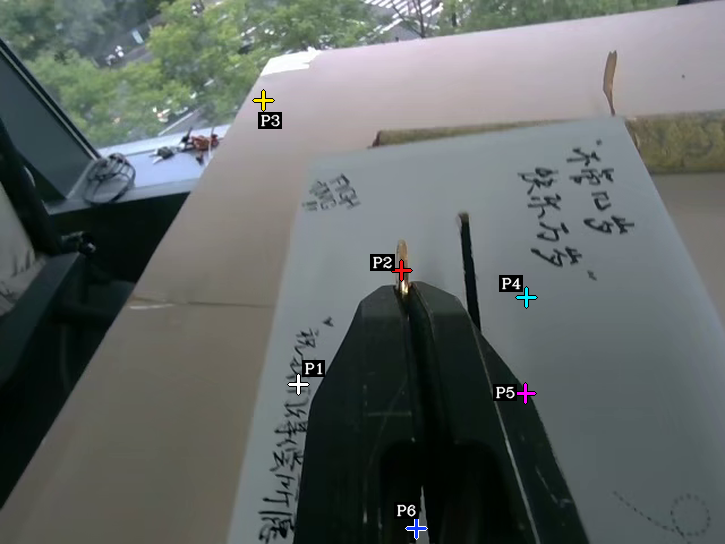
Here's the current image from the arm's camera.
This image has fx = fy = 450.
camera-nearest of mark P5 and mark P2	Mark P5.
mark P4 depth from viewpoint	11 cm.
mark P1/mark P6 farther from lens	Mark P1.
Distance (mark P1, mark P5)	7 cm.
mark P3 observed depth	57 cm.
